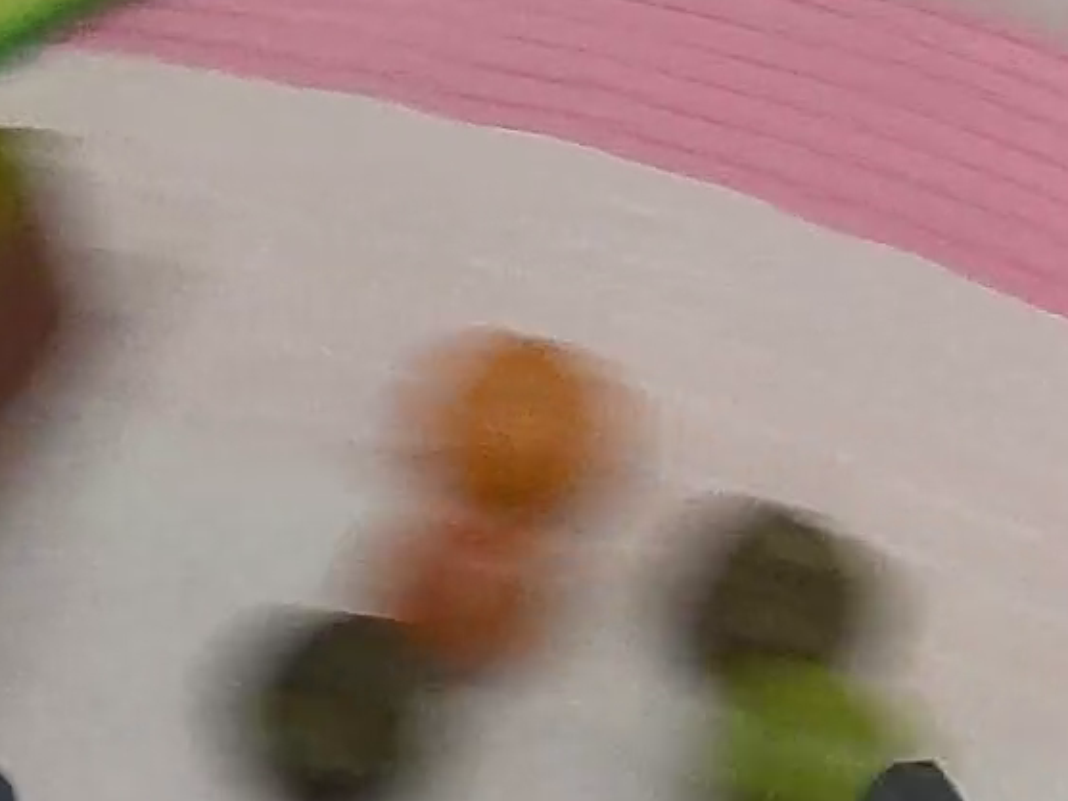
What does the dark wrinkled fruit at 346,683 measure across? (in centimetres) Leave out the unit. 3.3
Depth reading at the dark wrinkled fruit at 346,683? (in centimetres) Leave out the unit. 19.1
